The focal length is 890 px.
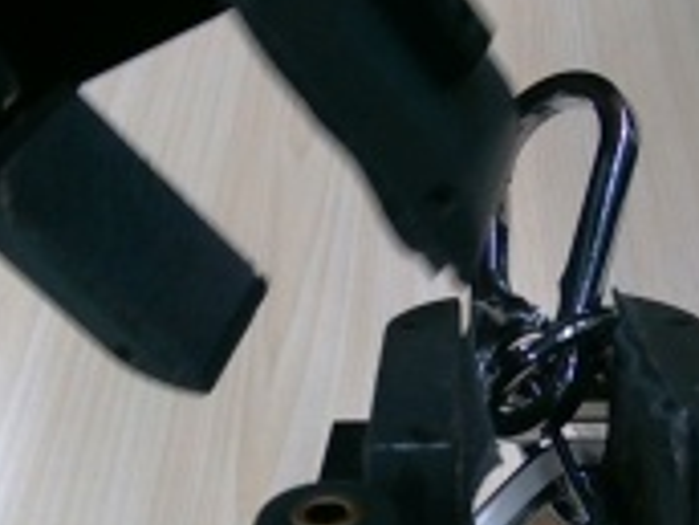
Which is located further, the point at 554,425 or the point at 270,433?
the point at 270,433

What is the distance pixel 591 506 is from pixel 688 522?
0.081 ft

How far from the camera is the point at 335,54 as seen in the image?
0.10 metres

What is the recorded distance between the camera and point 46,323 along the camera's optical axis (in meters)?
0.37

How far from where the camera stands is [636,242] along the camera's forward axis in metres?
0.23

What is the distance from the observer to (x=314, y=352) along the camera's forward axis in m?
0.28

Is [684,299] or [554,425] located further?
[684,299]

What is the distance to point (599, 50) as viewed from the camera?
0.925 ft

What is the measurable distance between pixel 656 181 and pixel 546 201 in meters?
0.03

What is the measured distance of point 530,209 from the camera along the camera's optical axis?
258mm

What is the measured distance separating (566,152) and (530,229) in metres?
0.03

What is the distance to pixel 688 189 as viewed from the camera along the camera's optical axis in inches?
9.09

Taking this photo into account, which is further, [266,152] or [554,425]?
[266,152]

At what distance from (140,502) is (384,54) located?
0.717 ft

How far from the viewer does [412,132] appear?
10.1 centimetres

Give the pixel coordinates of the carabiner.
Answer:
(603,177)

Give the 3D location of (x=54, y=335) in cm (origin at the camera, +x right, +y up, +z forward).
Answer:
(-11.4, -2.9, 36.4)

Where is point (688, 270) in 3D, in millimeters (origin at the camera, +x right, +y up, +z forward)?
(86, -2, 216)
